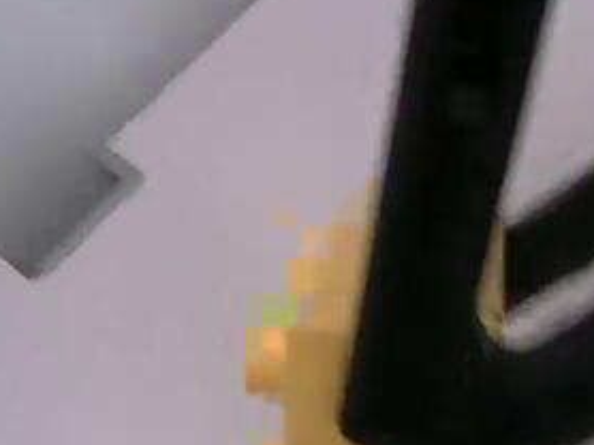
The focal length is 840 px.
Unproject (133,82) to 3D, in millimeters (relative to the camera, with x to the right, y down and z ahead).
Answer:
(-75, -65, 429)

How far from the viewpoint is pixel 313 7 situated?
0.413m

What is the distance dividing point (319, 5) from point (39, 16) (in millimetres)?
121

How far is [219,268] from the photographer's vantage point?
346mm

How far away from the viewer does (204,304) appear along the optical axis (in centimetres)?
33.9

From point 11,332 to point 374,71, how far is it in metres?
0.188

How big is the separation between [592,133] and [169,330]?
0.599 feet

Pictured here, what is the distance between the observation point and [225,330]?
1.077ft

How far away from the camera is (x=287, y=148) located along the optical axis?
1.212 ft

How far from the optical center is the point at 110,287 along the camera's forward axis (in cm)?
36.0

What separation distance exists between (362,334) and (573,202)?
46 millimetres

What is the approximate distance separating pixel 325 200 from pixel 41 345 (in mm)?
128

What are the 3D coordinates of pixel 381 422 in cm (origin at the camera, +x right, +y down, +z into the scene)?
(0.7, 1.6, 6.5)

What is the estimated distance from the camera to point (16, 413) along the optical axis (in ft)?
1.118

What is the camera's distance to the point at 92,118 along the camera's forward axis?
42.4 centimetres

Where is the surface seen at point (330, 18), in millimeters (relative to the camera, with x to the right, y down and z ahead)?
(17, -93, 405)

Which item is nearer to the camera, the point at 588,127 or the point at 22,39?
the point at 588,127

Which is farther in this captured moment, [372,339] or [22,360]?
[22,360]

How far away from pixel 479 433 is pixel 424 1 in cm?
3.2

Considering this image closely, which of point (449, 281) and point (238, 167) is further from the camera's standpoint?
point (238, 167)

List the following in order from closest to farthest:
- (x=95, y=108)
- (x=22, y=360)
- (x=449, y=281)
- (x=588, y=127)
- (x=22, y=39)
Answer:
(x=449, y=281)
(x=588, y=127)
(x=22, y=360)
(x=22, y=39)
(x=95, y=108)

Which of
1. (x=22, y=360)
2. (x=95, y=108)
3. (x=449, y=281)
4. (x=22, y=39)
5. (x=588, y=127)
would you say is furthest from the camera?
(x=95, y=108)

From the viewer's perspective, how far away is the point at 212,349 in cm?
32.6
